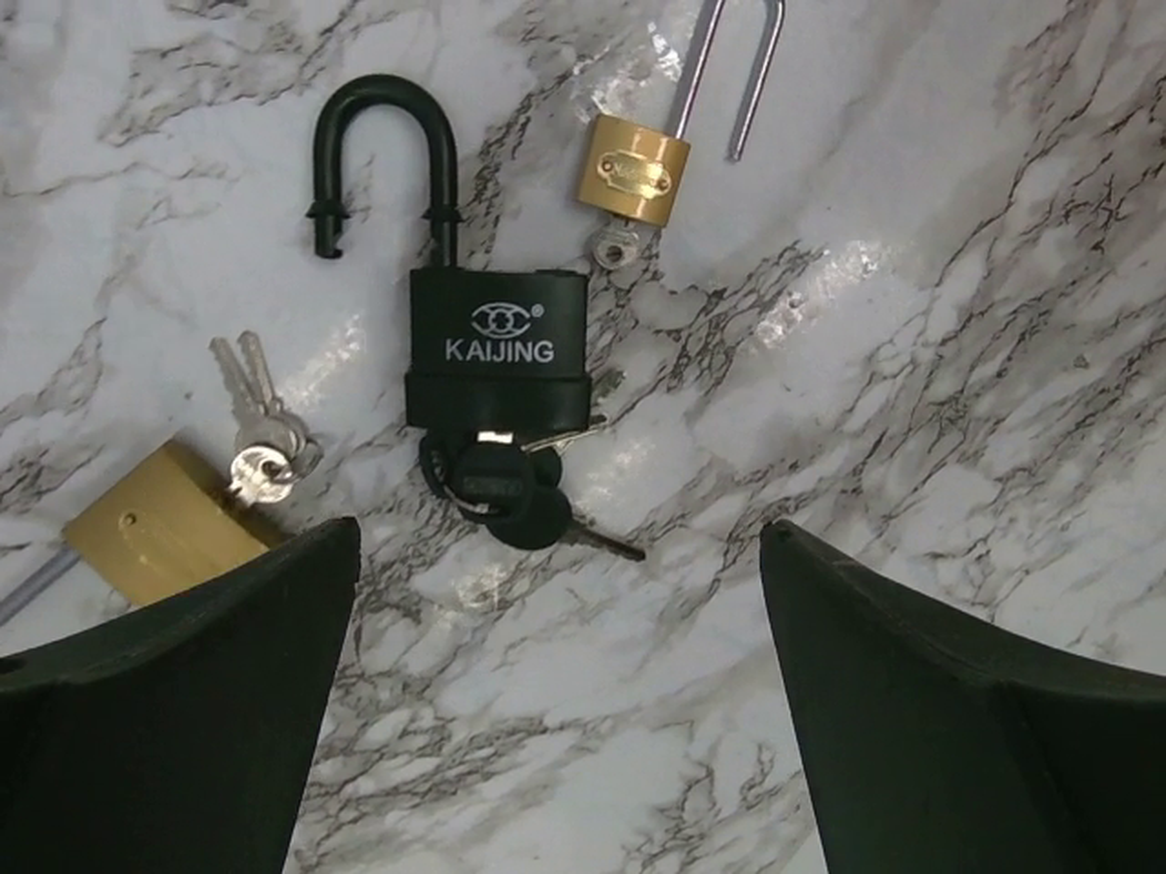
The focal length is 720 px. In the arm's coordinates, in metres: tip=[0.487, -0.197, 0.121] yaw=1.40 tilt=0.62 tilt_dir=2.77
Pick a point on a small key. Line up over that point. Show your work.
Small key: pixel (549, 527)
Going straight down, the gripper lands at: (530, 431)
Error right in the picture ≈ 0.006 m
Error up in the picture ≈ -0.036 m
Picture right, in the arm's axes = (cos(yaw), sin(yaw)) = (cos(1.40), sin(1.40)) = (0.170, 0.985)
Picture up, in the arm's axes = (-sin(yaw), cos(yaw)) = (-0.985, 0.170)
Move = error right · picture right + error up · picture up = 0.006 · (0.170, 0.985) + (-0.036) · (-0.985, 0.170) = (0.036, 0.000) m
Target = tip + move = (0.487, -0.197) + (0.036, 0.000) = (0.523, -0.197) m
Distance to move = √(0.036² + 0.000²) = 0.036 m
Lined up to begin with (within 0.02 m)? 0.036 ≥ 0.02, so no
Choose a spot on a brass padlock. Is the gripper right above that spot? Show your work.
Brass padlock: pixel (633, 172)
Going straight down, the gripper lands at: (530, 431)
Error right in the picture ≈ 0.033 m
Error up in the picture ≈ 0.080 m
Picture right, in the arm's axes = (cos(yaw), sin(yaw)) = (cos(1.40), sin(1.40)) = (0.170, 0.985)
Picture up, in the arm's axes = (-sin(yaw), cos(yaw)) = (-0.985, 0.170)
Move = error right · picture right + error up · picture up = 0.033 · (0.170, 0.985) + 0.080 · (-0.985, 0.170) = (-0.073, 0.046) m
Target = tip + move = (0.487, -0.197) + (-0.073, 0.046) = (0.414, -0.151) m
Distance to move = √((-0.073)² + 0.046²) = 0.086 m
Lined up (within 0.02 m)? 0.086 ≥ 0.02, so no
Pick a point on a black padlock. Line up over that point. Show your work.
Black padlock: pixel (500, 337)
Going straight down, the gripper lands at: (530, 431)
Error right in the picture ≈ -0.009 m
Error up in the picture ≈ 0.032 m
Picture right, in the arm's axes = (cos(yaw), sin(yaw)) = (cos(1.40), sin(1.40)) = (0.170, 0.985)
Picture up, in the arm's axes = (-sin(yaw), cos(yaw)) = (-0.985, 0.170)
Move = error right · picture right + error up · picture up = -0.009 · (0.170, 0.985) + 0.032 · (-0.985, 0.170) = (-0.033, -0.003) m
Target = tip + move = (0.487, -0.197) + (-0.033, -0.003) = (0.454, -0.200) m
Distance to move = √((-0.033)² + (-0.003)²) = 0.033 m
Lined up to begin with (within 0.02 m)? 0.033 ≥ 0.02, so no
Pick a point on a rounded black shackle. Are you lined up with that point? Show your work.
Rounded black shackle: pixel (378, 90)
Going straight down, the gripper lands at: (530, 431)
Error right in the picture ≈ -0.041 m
Error up in the picture ≈ 0.101 m
Picture right, in the arm's axes = (cos(yaw), sin(yaw)) = (cos(1.40), sin(1.40)) = (0.170, 0.985)
Picture up, in the arm's axes = (-sin(yaw), cos(yaw)) = (-0.985, 0.170)
Move = error right · picture right + error up · picture up = -0.041 · (0.170, 0.985) + 0.101 · (-0.985, 0.170) = (-0.106, -0.023) m
Target = tip + move = (0.487, -0.197) + (-0.106, -0.023) = (0.381, -0.220) m
Distance to move = √((-0.106)² + (-0.023)²) = 0.108 m
Lined up (within 0.02 m)? 0.108 ≥ 0.02, so no
